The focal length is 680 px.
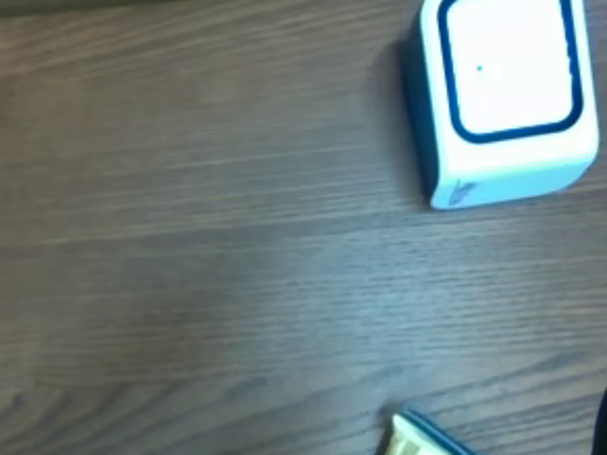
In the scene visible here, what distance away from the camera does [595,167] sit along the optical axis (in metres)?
0.445

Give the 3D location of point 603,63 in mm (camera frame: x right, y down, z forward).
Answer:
(198, -109, 459)

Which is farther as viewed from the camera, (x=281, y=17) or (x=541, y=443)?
(x=281, y=17)

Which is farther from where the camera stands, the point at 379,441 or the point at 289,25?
the point at 289,25

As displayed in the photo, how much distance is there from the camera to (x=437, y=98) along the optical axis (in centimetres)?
37.4

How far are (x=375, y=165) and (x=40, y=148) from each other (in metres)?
0.221

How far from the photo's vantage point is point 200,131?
1.443ft

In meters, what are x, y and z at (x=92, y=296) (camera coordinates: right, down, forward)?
(-0.132, 0.043, 0.417)

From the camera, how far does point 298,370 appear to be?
16.26 inches

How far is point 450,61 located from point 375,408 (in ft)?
0.668

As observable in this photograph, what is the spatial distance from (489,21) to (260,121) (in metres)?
0.154

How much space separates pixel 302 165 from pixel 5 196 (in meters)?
0.196

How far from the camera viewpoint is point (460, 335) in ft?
1.382

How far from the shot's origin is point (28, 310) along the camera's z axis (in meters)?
0.413

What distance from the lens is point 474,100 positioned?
0.375 m

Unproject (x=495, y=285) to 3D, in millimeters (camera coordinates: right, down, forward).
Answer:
(115, 34, 428)

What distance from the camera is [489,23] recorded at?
371mm

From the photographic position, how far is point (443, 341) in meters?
0.420

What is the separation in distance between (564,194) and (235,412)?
244 millimetres

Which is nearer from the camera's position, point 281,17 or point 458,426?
point 458,426

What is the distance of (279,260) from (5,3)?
0.269 meters
